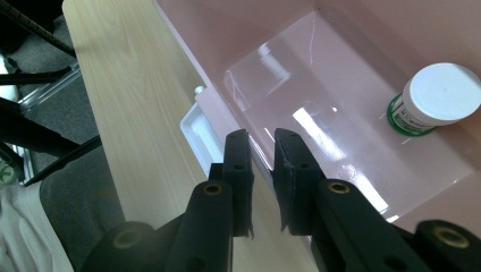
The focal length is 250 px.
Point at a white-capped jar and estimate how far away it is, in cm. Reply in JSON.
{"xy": [436, 96], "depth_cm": 16.2}
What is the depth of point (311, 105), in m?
0.235
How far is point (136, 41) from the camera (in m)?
0.314
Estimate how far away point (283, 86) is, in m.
0.247
